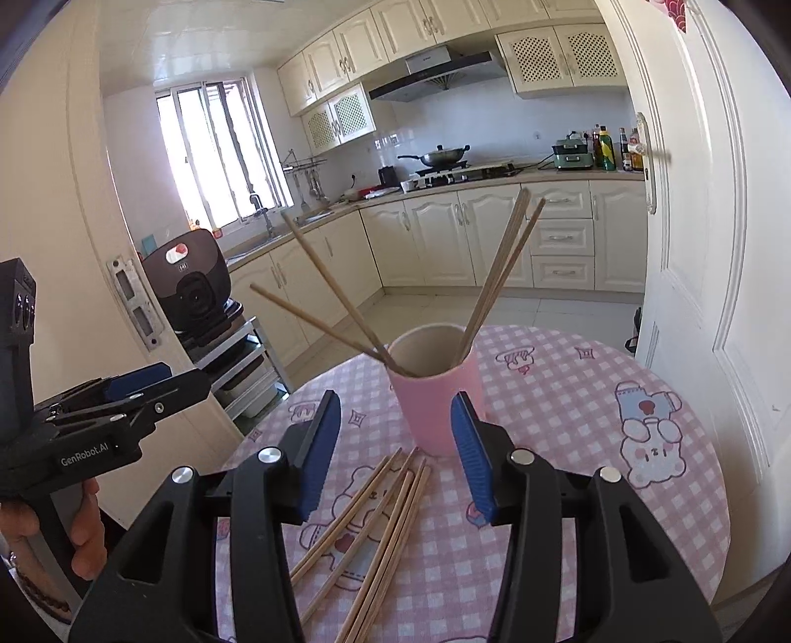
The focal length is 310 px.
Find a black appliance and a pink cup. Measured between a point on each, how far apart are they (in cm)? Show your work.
Black appliance: at (188, 275), depth ~ 72.2 cm
Pink cup: at (424, 351), depth ~ 29.4 cm
Gap in the image plane ~ 63.7 cm
Depth gap = 72.2 - 29.4 = 42.8 cm
Distance = sqrt(gap in the image plane**2 + depth gap**2) = sqrt(63.7**2 + 42.8**2) = 76.7 cm
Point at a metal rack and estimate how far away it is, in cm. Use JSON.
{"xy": [276, 376], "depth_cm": 102.2}
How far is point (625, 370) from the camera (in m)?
0.286
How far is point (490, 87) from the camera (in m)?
1.614
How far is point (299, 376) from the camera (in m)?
1.796
